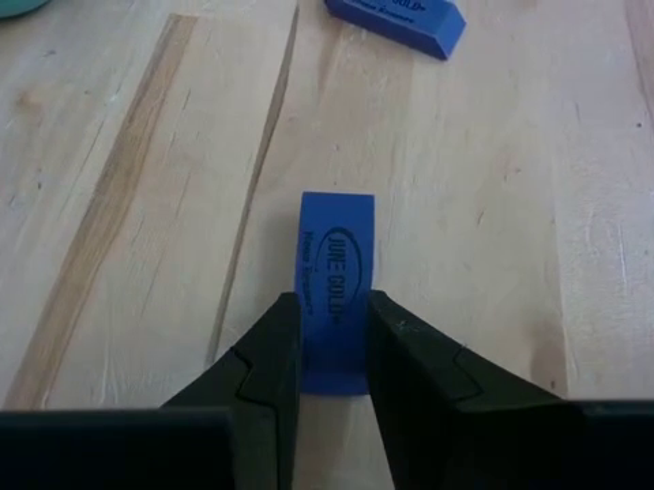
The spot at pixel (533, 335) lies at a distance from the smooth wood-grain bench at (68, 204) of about 0.119m.
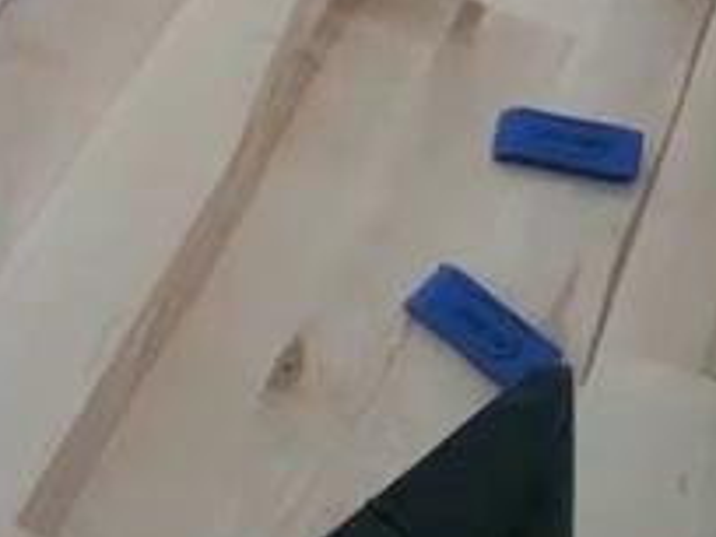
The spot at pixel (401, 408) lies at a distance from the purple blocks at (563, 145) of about 0.105m.
